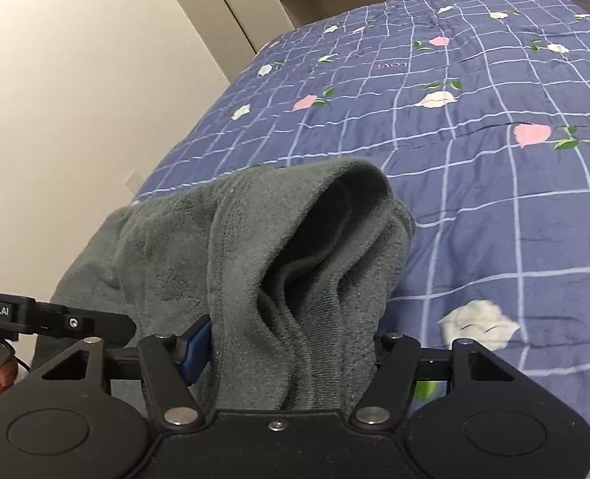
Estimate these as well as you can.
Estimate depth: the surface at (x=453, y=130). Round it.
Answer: ~12 in
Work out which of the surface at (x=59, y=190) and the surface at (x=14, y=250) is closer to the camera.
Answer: the surface at (x=14, y=250)
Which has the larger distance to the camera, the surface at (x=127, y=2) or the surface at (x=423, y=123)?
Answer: the surface at (x=127, y=2)
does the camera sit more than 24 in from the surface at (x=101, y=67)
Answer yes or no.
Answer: yes
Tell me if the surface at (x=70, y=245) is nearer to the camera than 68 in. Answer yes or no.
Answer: yes
